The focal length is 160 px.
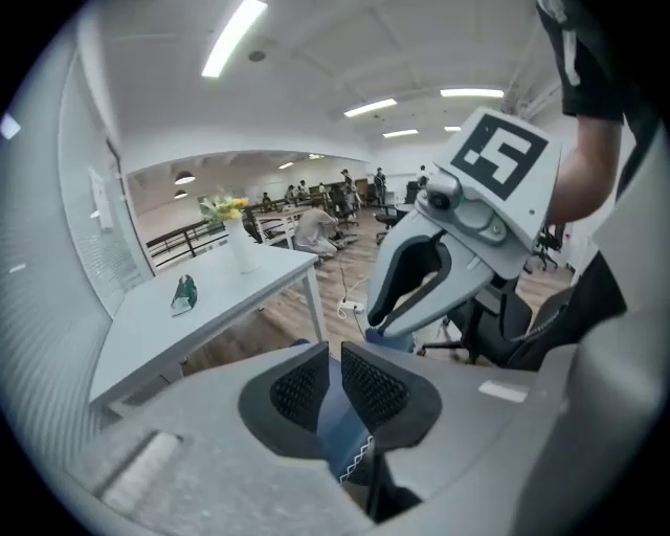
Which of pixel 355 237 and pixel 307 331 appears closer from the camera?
pixel 307 331

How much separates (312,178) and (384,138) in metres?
3.200

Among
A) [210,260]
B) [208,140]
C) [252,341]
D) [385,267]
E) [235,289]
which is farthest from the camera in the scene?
[208,140]

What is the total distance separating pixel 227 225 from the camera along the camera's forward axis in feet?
1.834

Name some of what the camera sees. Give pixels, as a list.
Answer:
- blue cloth (337, 424)

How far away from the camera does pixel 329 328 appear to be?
51.44 inches

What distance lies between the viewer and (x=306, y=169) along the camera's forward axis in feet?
16.337

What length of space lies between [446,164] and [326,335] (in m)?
1.019

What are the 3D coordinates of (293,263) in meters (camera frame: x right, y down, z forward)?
(-0.175, -0.012, 0.680)

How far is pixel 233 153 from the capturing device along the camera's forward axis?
8.014 ft

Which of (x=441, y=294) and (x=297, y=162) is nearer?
(x=441, y=294)

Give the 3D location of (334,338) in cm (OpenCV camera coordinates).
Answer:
(0.8, 58.7, 120.0)

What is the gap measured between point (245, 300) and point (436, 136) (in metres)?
7.217

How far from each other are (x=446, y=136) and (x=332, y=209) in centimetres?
515.4

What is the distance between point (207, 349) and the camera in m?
1.141

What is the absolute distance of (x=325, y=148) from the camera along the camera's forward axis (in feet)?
13.181

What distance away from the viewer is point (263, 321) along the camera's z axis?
144.1cm

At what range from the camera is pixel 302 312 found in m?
1.507
